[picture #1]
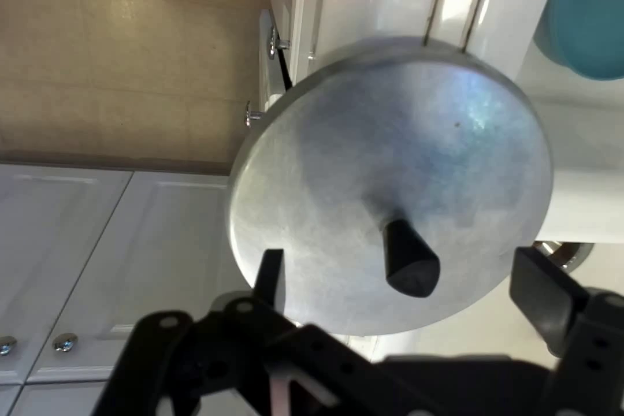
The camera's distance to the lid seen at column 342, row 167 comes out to 17 centimetres.
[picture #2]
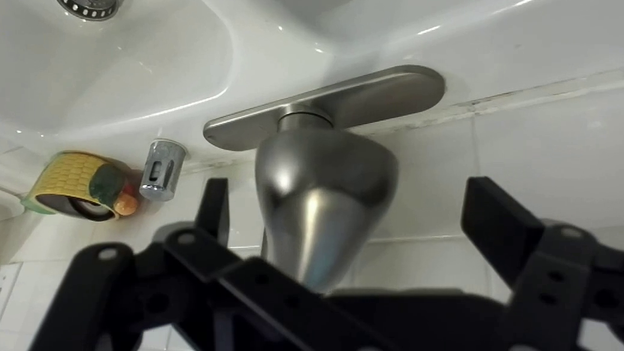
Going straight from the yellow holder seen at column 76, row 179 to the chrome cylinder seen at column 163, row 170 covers 13 centimetres.
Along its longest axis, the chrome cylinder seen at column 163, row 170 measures 7 centimetres.
